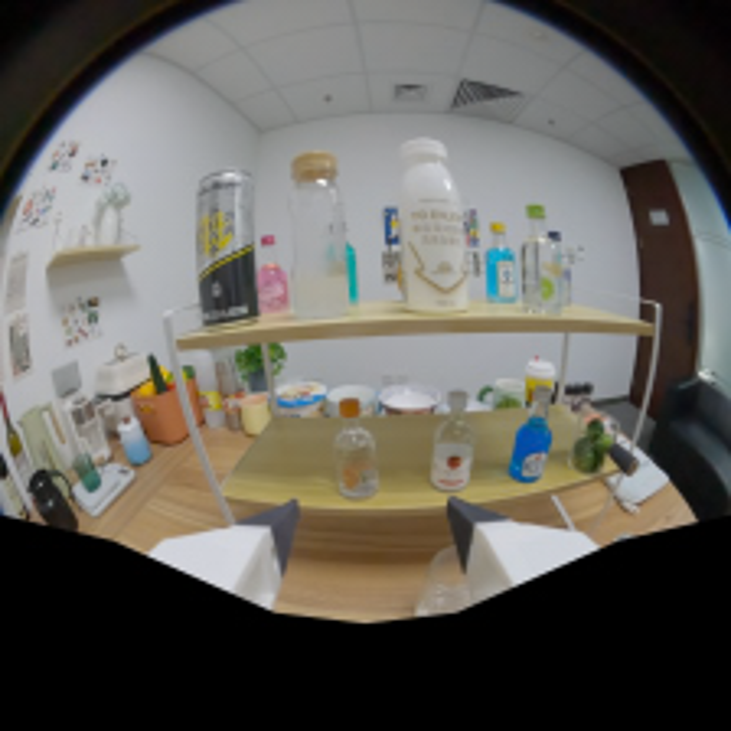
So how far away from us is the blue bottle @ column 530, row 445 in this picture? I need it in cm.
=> 23.2
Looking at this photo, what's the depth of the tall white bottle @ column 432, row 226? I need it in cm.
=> 18.2
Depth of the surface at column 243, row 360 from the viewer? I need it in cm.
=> 138.3
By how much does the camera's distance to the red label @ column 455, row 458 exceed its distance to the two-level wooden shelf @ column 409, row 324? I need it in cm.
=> 4.6
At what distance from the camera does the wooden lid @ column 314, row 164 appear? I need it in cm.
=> 18.2
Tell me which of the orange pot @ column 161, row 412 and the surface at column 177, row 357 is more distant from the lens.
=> orange pot @ column 161, row 412
